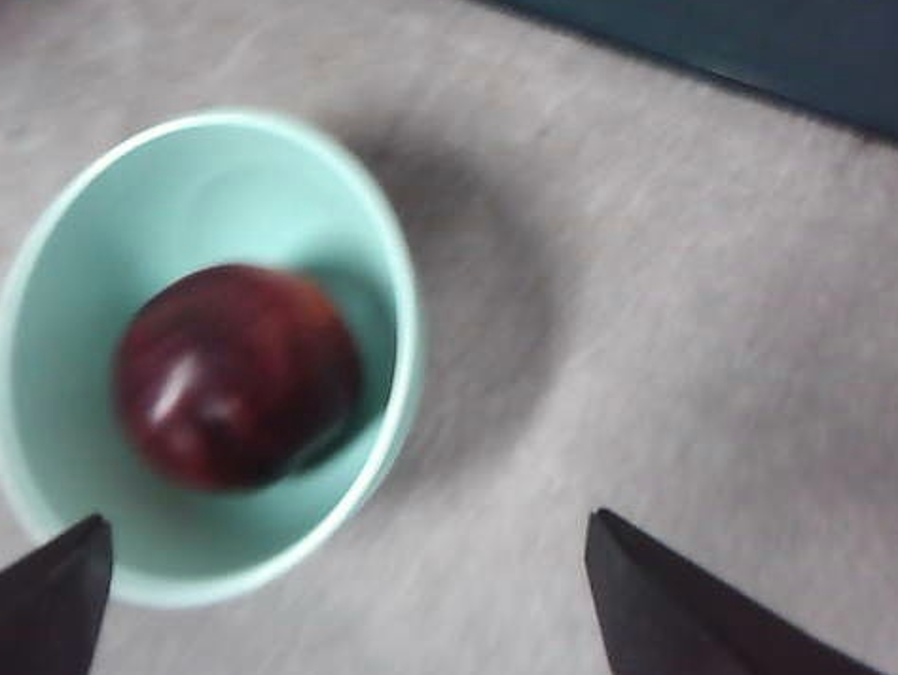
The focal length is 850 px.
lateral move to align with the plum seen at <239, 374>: 2.7 centimeters to the left
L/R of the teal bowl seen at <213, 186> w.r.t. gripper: left
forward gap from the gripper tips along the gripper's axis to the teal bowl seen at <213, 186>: 14.5 centimeters
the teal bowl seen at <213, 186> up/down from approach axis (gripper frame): 2.2 centimeters up
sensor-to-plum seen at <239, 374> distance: 20.6 centimeters
